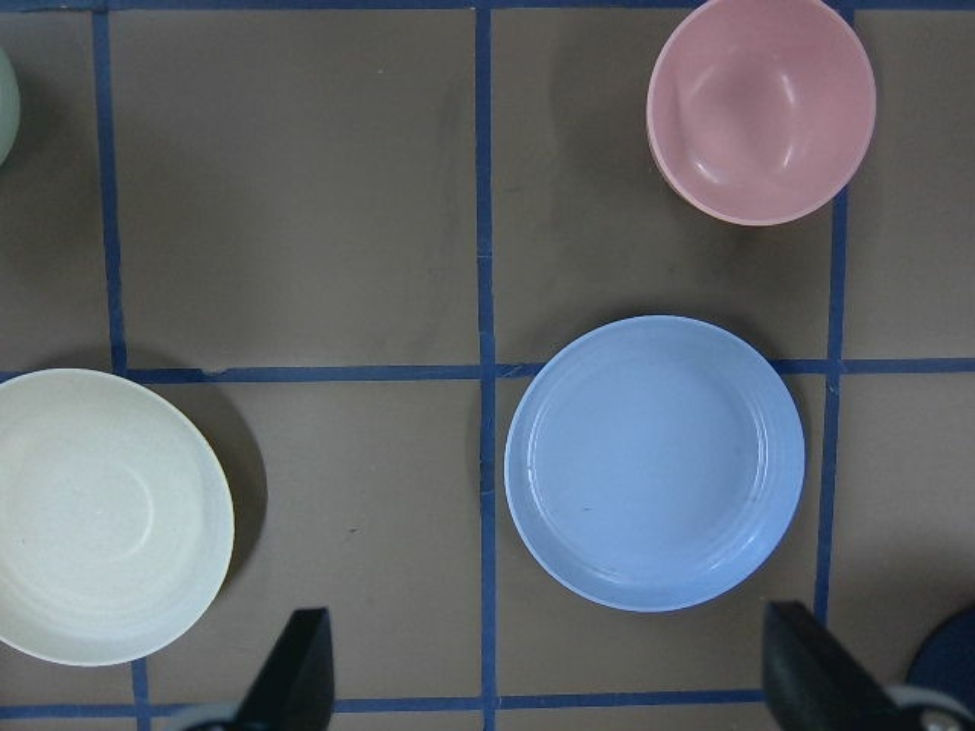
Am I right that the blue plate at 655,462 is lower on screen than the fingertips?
no
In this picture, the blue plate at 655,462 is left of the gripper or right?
right
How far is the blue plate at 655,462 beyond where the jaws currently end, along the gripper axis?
~0.331 meters
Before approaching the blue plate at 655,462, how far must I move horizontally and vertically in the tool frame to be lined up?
right: 0.102 meters, then down: 0.041 meters
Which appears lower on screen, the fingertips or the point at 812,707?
the point at 812,707
